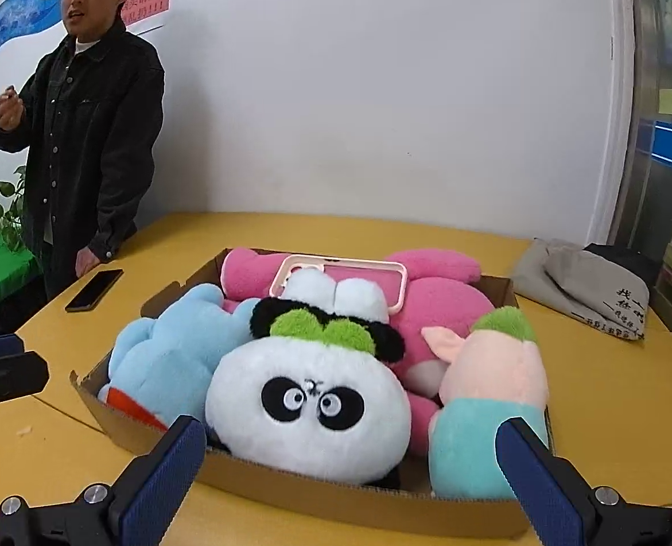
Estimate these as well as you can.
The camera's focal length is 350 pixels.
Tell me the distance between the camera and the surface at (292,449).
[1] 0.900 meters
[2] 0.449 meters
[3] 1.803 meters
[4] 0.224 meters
[4] 0.224 meters
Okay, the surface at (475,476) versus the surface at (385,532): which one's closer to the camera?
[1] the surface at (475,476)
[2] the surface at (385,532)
[1] the surface at (475,476)
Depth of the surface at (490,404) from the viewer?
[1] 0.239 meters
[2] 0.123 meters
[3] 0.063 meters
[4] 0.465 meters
[1] 0.239 meters
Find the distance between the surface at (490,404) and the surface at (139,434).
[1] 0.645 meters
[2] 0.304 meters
[2] 0.304 meters
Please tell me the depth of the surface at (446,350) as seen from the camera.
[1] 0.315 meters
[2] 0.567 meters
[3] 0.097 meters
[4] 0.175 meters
[1] 0.315 meters
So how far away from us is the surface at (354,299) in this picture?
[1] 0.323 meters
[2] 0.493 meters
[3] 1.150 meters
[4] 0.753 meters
[1] 0.323 meters
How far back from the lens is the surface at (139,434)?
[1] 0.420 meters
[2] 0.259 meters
[2] 0.259 meters
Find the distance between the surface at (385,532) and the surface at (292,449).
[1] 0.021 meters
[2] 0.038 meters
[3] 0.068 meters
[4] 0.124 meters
[4] 0.124 meters
